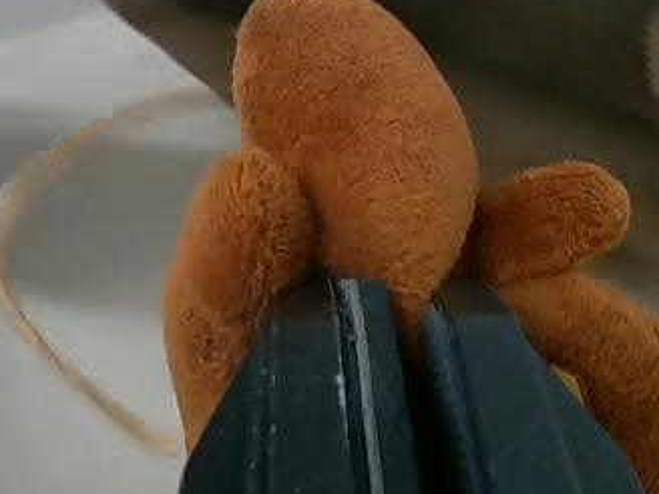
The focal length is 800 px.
Q1. How far are point (441, 93) and point (330, 392) from each other, in centimeters? Answer in a sentence.
A1. The distance of point (441, 93) from point (330, 392) is about 5.5cm.

Q2. What's the camera depth reading for point (336, 21), in centimeters? Answer in a sentence.
A2. Relative to the camera, point (336, 21) sits at a depth of 11.2cm.

Q3. Quick one: point (199, 237) or point (328, 462), which is farther out from the camera? Answer in a sentence.
A3. When point (328, 462) and point (199, 237) are compared by camera distance, the farther is point (199, 237).

Q4. For this image, determine the depth of point (376, 452). I need it in centimeters. Answer in a sentence.
A4. Point (376, 452) is at a depth of 6.4cm.

Q5. Quick one: depth of point (441, 93), in centimeters? Answer in a sentence.
A5. The camera sees point (441, 93) at a depth of 10.9cm.

Q6. So how far is point (199, 237) from point (376, 452), in centimeters? Answer in a sentence.
A6. The straight-line distance between point (199, 237) and point (376, 452) is 4.3cm.

Q7. Need to know if point (304, 11) is further from the camera than point (330, 392).
A7. Yes.

